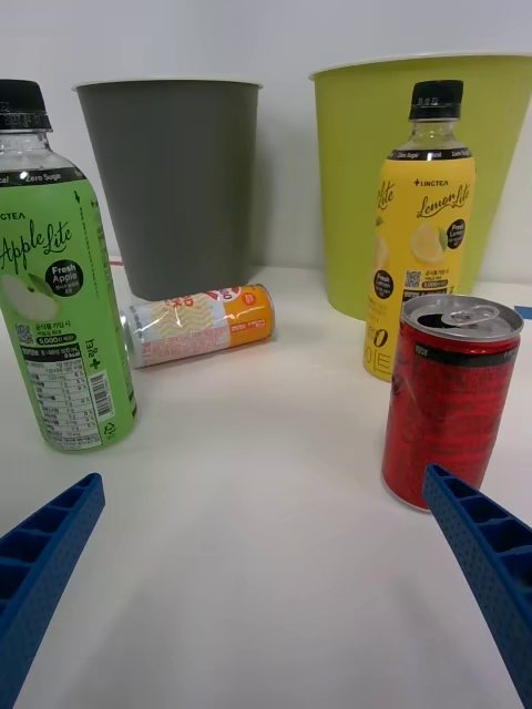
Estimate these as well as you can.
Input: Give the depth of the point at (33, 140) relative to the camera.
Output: About 21.3 cm.
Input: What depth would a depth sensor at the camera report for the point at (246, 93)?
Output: About 44.4 cm.
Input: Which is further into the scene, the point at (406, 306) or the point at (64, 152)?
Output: The point at (64, 152).
